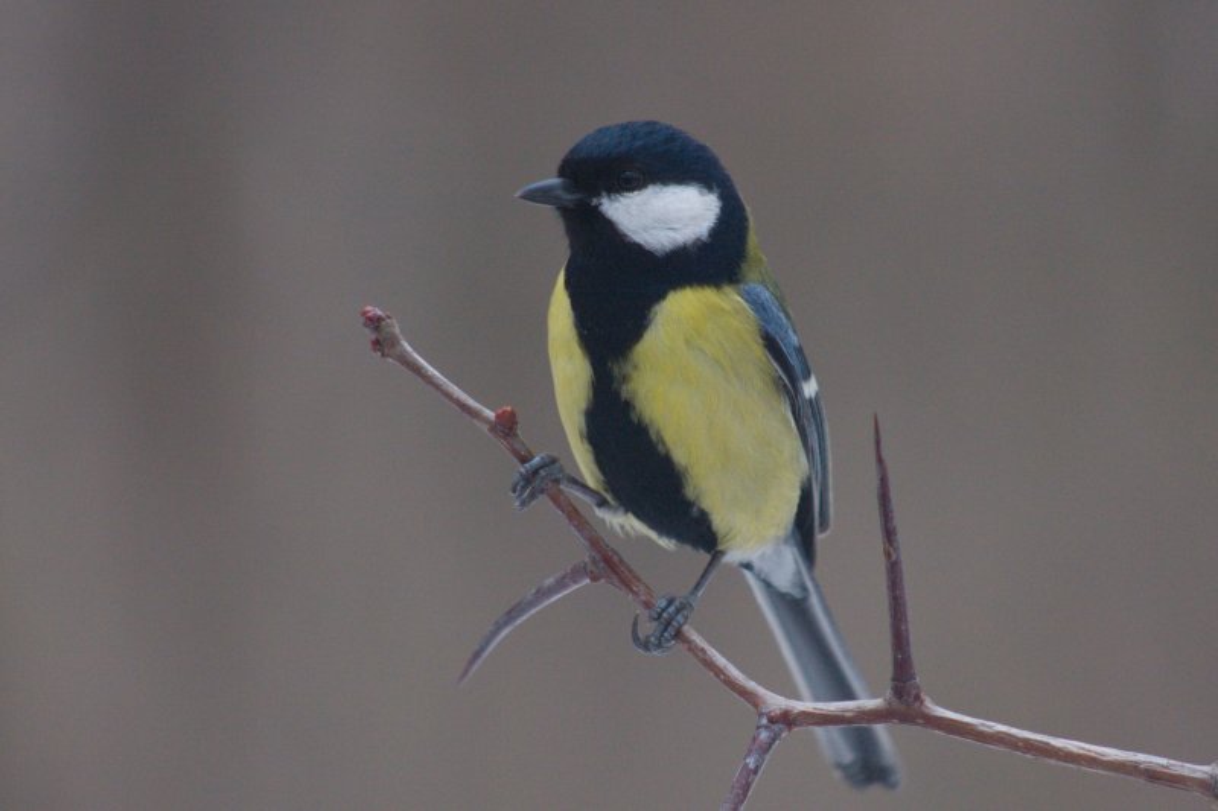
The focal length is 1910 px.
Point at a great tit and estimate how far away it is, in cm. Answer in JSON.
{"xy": [696, 396], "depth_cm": 34.5}
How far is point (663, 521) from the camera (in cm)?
35.9
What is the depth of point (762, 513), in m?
0.36
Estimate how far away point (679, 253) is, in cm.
34.3
